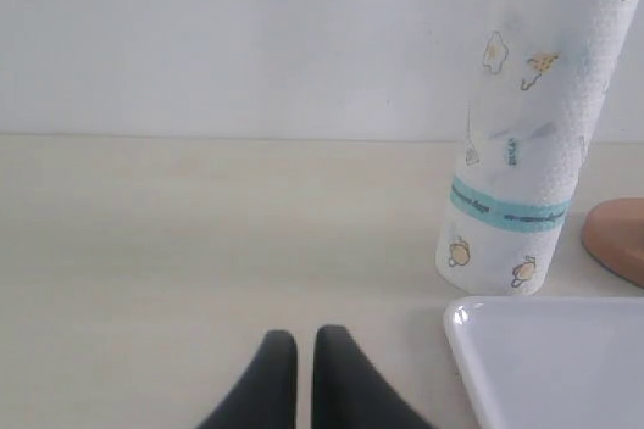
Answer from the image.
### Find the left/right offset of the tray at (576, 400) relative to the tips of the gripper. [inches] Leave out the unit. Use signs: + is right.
6.1

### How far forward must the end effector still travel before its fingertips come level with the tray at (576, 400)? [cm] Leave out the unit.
19.5

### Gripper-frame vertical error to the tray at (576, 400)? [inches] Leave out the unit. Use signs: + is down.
5.5

